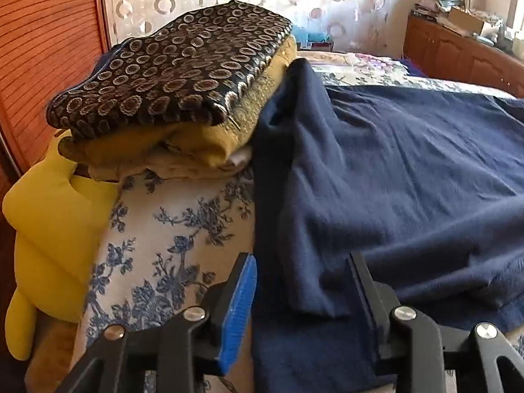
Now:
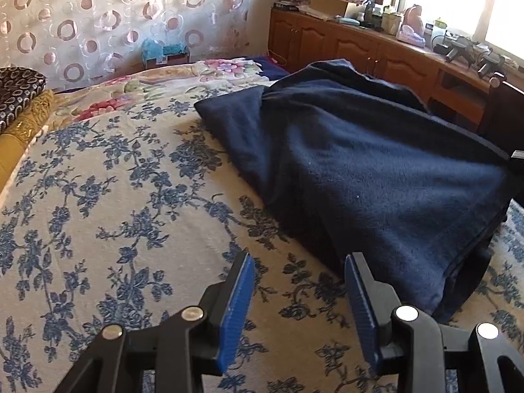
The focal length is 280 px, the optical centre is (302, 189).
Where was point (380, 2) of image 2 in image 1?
[510, 26]
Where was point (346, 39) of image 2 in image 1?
[482, 58]
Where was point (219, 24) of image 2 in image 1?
[361, 21]
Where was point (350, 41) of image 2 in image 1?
[485, 60]
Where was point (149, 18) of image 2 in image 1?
[293, 4]
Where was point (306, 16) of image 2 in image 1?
[444, 28]
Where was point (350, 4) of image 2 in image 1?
[486, 24]
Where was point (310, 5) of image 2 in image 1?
[448, 18]
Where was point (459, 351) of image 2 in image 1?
on the gripper
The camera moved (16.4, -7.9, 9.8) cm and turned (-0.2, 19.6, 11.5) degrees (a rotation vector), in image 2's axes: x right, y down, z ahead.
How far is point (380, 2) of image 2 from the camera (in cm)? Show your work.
Same point in image 1: (510, 26)
Lens distortion: too large to triangulate
Depth ≈ 157.4 cm
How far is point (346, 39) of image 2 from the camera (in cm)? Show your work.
Same point in image 1: (482, 58)
Lens distortion: too large to triangulate
Depth ≈ 147.9 cm
